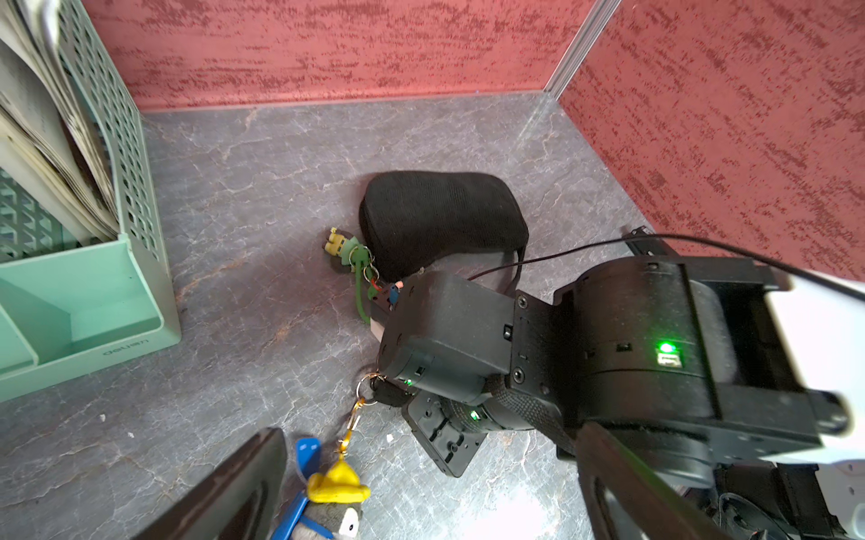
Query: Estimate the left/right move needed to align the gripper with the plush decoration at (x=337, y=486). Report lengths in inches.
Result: 3.2 left
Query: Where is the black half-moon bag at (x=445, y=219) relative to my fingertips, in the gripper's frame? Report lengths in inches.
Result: 1.0 right, then 2.3 down, then 15.0 forward
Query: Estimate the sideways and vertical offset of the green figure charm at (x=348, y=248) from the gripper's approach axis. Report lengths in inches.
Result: 4.1 left, then 2.7 down
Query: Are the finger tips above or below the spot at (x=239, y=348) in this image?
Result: below
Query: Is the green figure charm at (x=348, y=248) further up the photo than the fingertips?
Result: yes
